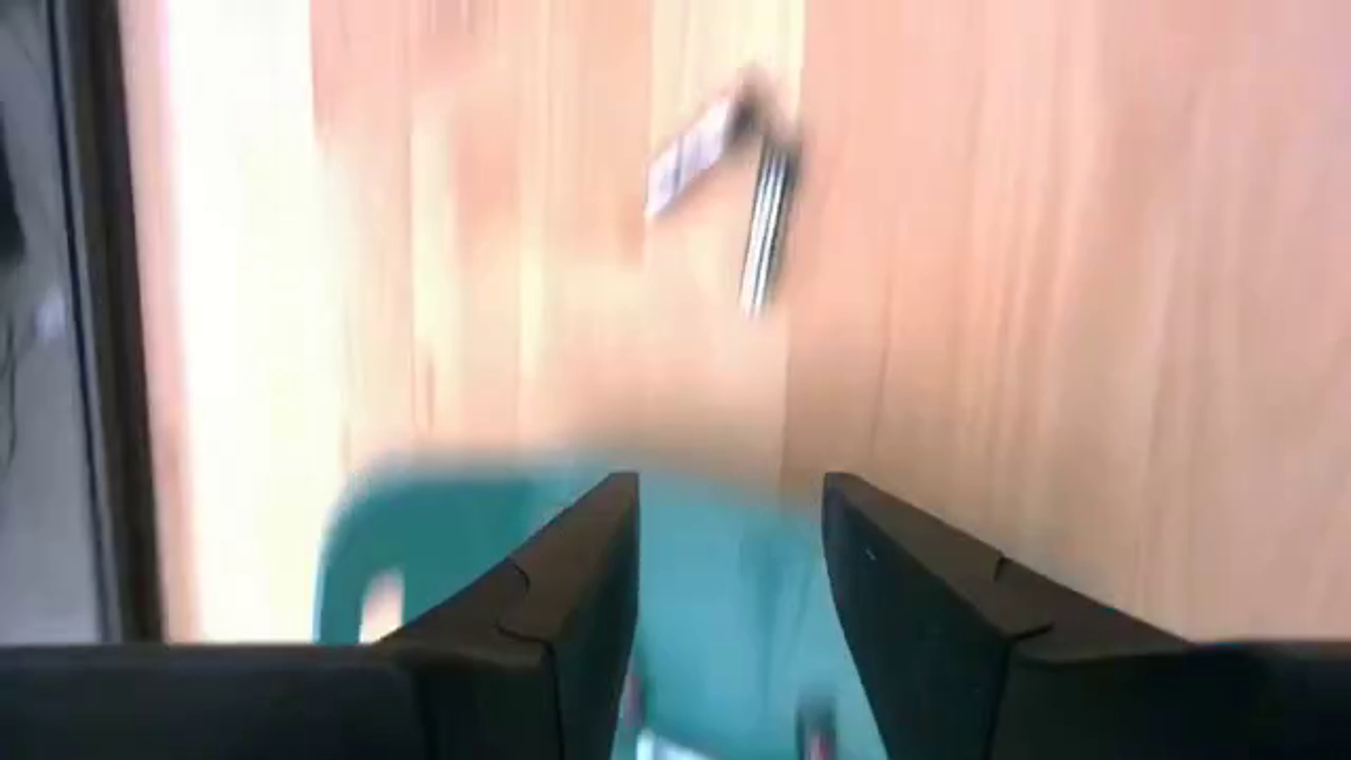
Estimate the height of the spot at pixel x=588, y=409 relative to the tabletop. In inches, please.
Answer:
Its height is 0.0in.
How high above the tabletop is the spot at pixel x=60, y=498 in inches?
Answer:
It's 0.9in up.
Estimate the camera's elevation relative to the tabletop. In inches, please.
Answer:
It's 7.7in up.
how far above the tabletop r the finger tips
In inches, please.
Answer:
I'd estimate 3.6in.
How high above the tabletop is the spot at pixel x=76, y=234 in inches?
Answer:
It's 0.7in up.
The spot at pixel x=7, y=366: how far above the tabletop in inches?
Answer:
Its height is 1.0in.
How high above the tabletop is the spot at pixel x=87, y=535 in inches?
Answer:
Its height is 0.8in.
